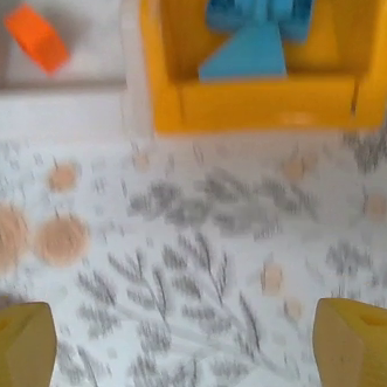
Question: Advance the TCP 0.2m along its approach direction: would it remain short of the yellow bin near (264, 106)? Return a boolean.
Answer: false

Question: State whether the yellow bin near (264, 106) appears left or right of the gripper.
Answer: right

